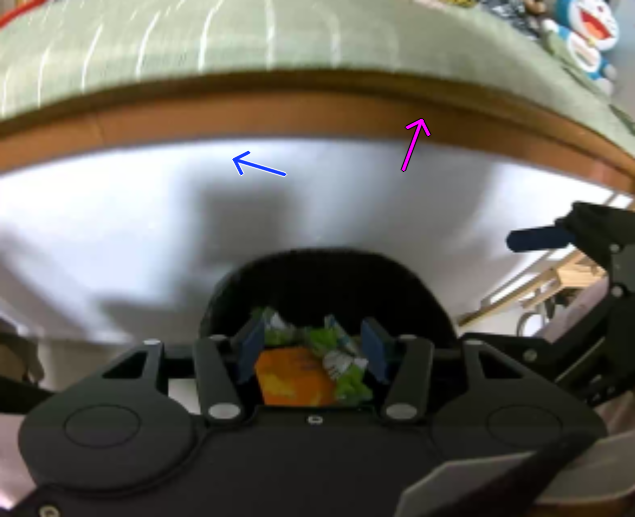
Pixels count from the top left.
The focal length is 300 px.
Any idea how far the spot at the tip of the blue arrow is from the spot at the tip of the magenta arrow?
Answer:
Approximately 14.2 centimetres
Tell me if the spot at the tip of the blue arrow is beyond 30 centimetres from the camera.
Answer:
No
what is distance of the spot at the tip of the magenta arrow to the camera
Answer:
Approximately 18.0 centimetres
